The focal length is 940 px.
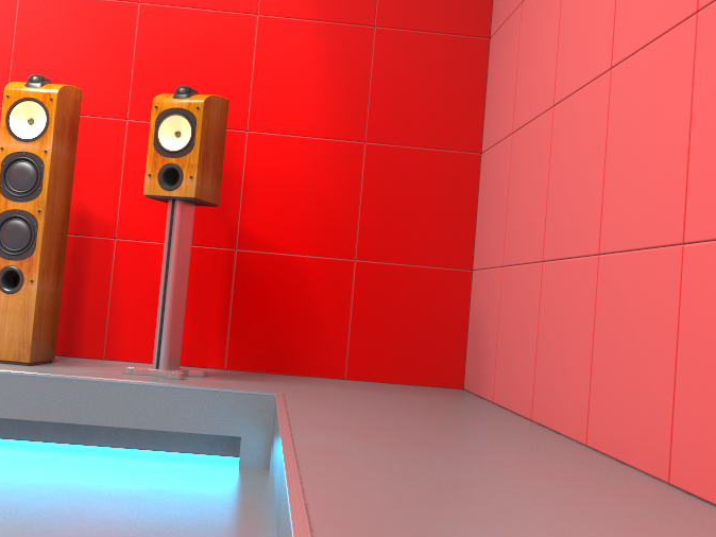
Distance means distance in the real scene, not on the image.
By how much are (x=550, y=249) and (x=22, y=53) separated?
7.67ft

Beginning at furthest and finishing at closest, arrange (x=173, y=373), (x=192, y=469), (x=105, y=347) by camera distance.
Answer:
(x=105, y=347) → (x=173, y=373) → (x=192, y=469)

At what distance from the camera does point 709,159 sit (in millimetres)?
1924

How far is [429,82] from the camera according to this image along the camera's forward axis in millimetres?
4005

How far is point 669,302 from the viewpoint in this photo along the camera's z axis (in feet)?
6.74

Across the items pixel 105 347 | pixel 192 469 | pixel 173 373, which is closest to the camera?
pixel 192 469

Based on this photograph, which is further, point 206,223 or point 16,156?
point 206,223

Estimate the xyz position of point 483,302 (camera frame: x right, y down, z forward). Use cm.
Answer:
(50, 14, 375)

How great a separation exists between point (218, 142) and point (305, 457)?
1.84 m

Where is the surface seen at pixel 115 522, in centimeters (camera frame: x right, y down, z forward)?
(-58, 60, 224)

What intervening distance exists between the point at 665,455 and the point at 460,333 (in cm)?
199

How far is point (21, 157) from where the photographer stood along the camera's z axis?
130 inches

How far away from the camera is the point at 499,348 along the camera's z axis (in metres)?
3.45

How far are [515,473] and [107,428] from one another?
1.77 meters

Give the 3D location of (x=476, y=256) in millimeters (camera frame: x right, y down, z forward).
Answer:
(492, -52, 3951)

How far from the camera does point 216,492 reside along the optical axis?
268 centimetres

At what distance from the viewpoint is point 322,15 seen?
3.97 metres

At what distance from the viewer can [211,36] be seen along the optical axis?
12.9ft

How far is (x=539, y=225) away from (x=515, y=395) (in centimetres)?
58

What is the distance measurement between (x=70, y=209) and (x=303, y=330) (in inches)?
42.7

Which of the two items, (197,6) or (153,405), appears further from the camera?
(197,6)

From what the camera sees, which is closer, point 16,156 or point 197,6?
point 16,156

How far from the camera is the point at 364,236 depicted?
3.96 m
